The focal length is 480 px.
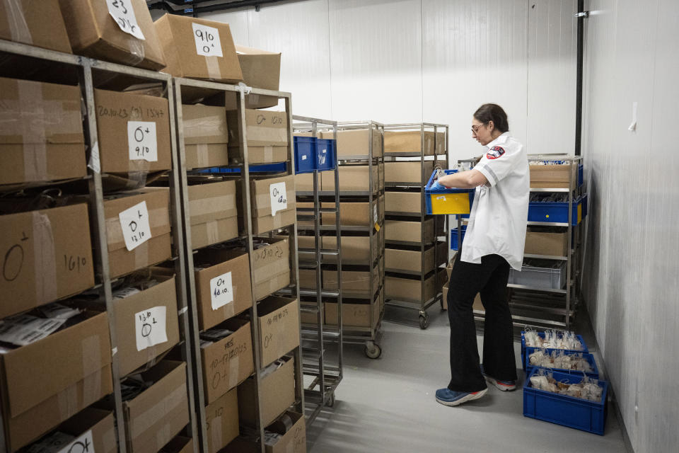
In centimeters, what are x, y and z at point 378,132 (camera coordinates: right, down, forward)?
(31, -75, 386)

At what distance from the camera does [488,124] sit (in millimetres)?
2828

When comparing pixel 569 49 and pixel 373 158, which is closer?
pixel 373 158

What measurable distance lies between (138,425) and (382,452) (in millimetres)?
1464

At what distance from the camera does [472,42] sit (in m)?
5.23

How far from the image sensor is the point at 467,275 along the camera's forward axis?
2.82 meters

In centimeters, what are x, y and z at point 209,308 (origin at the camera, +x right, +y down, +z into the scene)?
(-49, 30, 180)

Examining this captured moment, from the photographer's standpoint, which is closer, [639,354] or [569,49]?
[639,354]

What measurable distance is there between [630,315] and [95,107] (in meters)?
2.49

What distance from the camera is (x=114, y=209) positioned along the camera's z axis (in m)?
1.41

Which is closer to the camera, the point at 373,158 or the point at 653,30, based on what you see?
the point at 653,30

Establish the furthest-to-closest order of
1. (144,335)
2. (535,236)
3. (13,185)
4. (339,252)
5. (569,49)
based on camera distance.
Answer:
1. (569,49)
2. (535,236)
3. (339,252)
4. (144,335)
5. (13,185)

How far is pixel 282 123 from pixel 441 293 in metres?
2.86

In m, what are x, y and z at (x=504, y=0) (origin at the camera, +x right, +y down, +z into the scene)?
(1.71, -2.34, 5.01)

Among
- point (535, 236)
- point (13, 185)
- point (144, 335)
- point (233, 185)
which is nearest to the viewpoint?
point (13, 185)

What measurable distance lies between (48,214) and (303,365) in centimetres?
230

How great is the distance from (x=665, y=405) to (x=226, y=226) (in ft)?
5.82

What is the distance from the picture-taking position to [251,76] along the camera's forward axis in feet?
6.84

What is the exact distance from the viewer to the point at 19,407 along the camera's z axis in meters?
1.09

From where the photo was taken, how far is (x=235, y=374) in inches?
76.8

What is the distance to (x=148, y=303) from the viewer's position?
1.53 m

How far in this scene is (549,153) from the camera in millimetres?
5109

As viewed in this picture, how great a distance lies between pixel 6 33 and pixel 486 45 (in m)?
4.95
